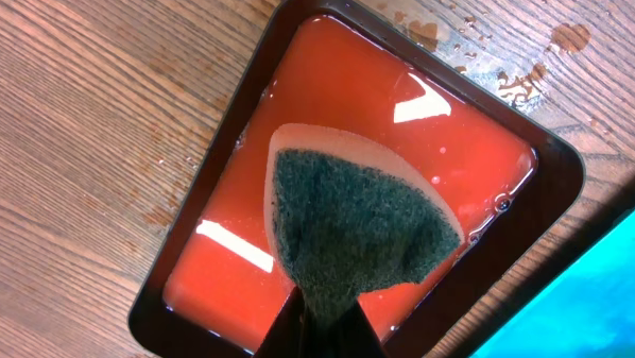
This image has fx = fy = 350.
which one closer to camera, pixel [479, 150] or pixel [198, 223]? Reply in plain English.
Pixel [479, 150], it seems.

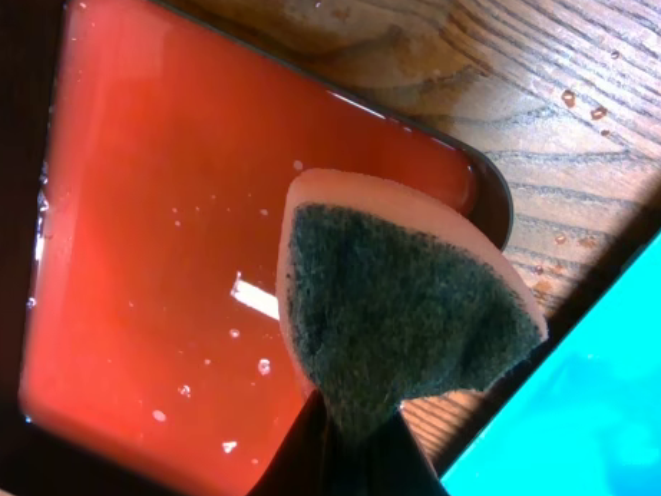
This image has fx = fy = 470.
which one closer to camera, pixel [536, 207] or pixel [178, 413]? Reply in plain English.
Pixel [536, 207], it seems.

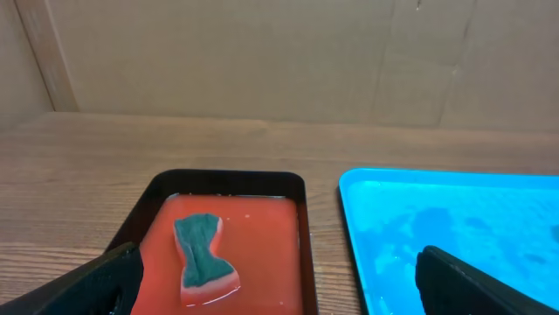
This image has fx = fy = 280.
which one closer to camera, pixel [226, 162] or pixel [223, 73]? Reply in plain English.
Pixel [226, 162], it seems.

